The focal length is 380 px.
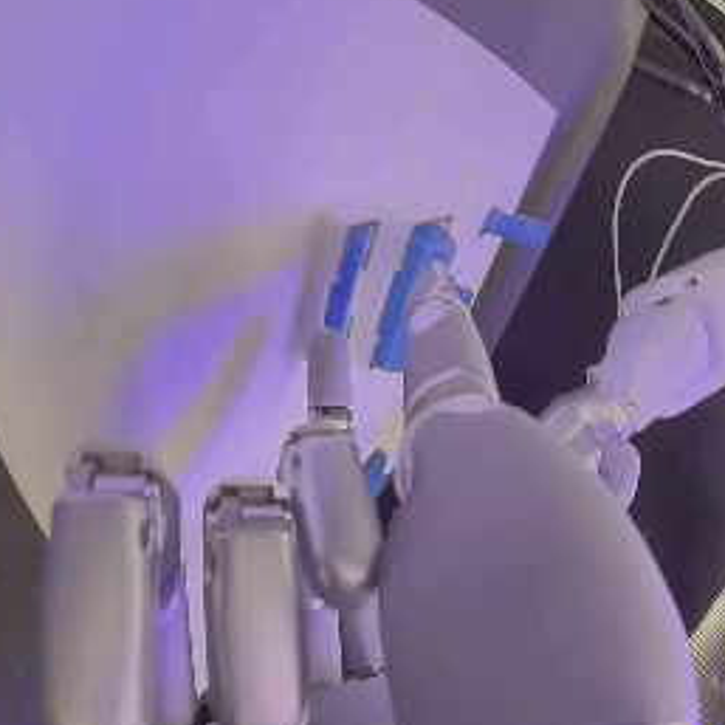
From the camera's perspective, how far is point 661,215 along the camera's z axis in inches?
23.01

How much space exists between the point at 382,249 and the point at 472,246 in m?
0.155

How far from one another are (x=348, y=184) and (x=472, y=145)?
0.336 ft

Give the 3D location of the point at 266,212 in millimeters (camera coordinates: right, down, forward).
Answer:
(-29, -37, 113)

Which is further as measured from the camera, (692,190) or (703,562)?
(703,562)

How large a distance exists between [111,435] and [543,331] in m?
0.817

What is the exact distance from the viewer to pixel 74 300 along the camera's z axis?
74mm

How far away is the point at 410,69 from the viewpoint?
0.130 m

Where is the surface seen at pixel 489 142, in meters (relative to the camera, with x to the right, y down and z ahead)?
(0.075, -0.111, 0.218)

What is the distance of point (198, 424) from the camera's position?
0.132m

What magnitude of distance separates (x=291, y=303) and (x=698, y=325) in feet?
1.251

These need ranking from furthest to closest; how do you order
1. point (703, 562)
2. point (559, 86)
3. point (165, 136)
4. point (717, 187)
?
point (703, 562)
point (717, 187)
point (559, 86)
point (165, 136)

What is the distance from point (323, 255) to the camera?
14.6 centimetres

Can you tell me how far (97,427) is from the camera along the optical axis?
0.093 meters

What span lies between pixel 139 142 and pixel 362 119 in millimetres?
76

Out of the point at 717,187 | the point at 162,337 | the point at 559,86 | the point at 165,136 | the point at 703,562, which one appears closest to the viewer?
the point at 165,136

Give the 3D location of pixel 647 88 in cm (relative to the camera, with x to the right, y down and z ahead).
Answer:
(51.5, -44.7, 54.8)

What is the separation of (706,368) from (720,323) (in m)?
0.043

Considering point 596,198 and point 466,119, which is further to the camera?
point 596,198

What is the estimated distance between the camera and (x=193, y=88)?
0.076 meters

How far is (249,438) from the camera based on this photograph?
16.6 centimetres

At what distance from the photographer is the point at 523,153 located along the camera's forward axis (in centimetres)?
28.2

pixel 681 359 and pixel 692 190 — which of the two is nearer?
pixel 681 359
